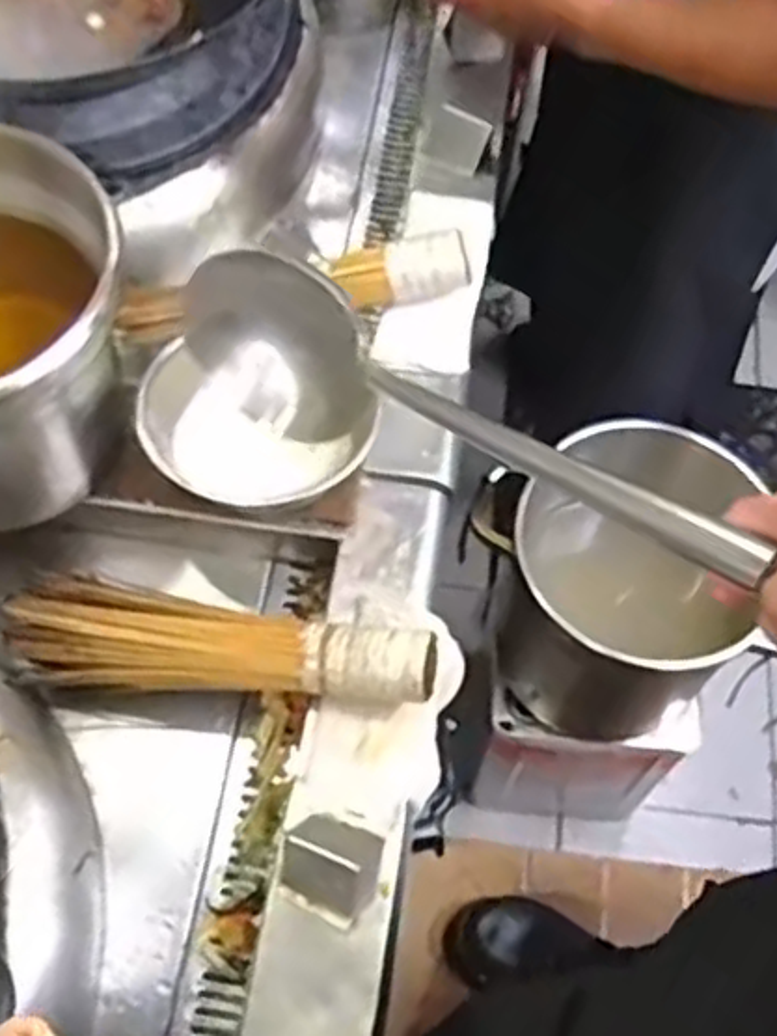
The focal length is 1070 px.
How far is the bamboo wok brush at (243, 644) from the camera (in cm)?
72.8
